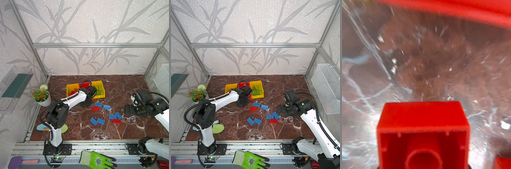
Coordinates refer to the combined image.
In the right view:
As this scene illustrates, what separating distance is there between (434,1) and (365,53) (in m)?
0.06

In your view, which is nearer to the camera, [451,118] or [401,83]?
[451,118]

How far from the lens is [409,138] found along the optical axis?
3.07 inches

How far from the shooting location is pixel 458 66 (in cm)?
13.3

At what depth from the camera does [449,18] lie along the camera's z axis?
0.12 meters

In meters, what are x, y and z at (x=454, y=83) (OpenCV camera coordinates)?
(0.019, -0.001, 0.136)

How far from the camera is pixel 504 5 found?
0.09m

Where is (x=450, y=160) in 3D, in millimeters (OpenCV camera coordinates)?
(9, 28, 84)

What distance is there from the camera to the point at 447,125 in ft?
0.23

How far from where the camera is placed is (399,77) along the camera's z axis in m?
0.14

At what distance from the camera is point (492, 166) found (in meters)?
0.16

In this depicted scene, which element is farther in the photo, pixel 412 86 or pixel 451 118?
pixel 412 86

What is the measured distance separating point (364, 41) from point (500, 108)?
101 millimetres

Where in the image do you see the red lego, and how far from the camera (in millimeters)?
(422, 163), 79 millimeters

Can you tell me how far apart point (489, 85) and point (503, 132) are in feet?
0.11

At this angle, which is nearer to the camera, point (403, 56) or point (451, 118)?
point (451, 118)

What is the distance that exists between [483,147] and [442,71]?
62mm

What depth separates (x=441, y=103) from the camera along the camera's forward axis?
0.271 ft
